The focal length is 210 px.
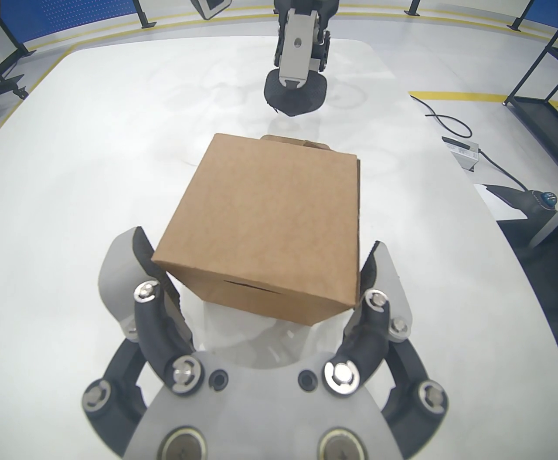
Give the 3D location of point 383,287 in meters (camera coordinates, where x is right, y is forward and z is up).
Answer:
(0.050, 0.088, -0.023)

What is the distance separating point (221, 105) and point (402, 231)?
0.26 meters

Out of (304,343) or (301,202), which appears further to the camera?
(304,343)

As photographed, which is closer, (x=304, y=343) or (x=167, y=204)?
(x=304, y=343)

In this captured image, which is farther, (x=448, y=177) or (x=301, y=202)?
(x=448, y=177)

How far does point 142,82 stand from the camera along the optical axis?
0.30 m

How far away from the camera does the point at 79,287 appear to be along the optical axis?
0.15m

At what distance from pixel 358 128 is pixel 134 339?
0.29 m

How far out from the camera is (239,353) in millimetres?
134

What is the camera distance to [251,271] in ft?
0.25

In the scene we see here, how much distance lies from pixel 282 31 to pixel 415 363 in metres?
0.23

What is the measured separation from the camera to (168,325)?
72 mm

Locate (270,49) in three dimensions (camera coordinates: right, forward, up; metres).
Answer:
(0.006, 0.350, 0.323)

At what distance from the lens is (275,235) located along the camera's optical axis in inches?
3.30

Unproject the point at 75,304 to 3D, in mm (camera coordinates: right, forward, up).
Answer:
(-142, 146, -53)

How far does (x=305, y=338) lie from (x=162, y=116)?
290 mm

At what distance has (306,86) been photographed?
17.8 cm

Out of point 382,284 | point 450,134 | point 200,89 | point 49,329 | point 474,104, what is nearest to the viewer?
point 382,284

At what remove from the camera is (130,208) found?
0.19 m

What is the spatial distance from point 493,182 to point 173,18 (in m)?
3.20

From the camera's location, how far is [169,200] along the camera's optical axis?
0.19m

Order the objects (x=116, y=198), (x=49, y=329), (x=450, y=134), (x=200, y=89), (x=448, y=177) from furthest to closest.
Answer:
(x=450, y=134) → (x=200, y=89) → (x=448, y=177) → (x=116, y=198) → (x=49, y=329)

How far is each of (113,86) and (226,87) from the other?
0.558 ft
